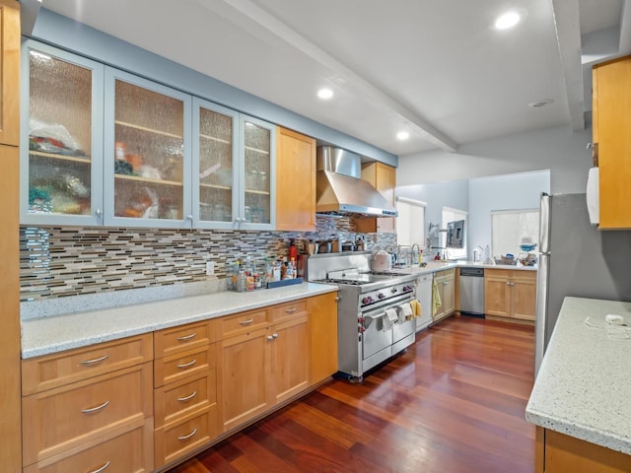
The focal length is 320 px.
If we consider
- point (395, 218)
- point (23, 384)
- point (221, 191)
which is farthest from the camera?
point (395, 218)

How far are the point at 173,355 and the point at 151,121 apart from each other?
145 cm

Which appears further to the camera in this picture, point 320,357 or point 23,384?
point 320,357

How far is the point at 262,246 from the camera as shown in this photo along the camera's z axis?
310 centimetres

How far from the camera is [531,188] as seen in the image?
20.7 ft

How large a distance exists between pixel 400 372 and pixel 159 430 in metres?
2.17

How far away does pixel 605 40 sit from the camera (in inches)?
65.7

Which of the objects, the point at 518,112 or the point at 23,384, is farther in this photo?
the point at 518,112

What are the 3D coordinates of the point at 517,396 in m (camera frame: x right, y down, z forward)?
(1.64, 1.30, 2.62)

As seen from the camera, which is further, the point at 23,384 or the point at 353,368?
the point at 353,368

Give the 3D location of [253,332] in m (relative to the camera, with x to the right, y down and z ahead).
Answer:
(-0.42, 0.65, 2.19)

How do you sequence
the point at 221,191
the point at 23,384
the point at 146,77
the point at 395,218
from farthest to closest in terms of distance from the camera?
1. the point at 395,218
2. the point at 221,191
3. the point at 146,77
4. the point at 23,384

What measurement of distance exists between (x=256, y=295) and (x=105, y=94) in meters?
1.61

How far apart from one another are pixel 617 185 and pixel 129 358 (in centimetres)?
256

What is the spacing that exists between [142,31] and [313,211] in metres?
1.92

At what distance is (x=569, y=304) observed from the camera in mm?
2131

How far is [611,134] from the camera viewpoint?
5.21ft

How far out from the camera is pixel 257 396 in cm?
221

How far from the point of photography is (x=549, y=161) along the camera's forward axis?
3.56 m

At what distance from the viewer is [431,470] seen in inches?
71.0

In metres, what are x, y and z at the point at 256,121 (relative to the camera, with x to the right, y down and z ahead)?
(-0.49, -0.96, 2.69)

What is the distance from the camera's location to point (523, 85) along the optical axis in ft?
8.29

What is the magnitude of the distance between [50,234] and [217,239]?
111 cm
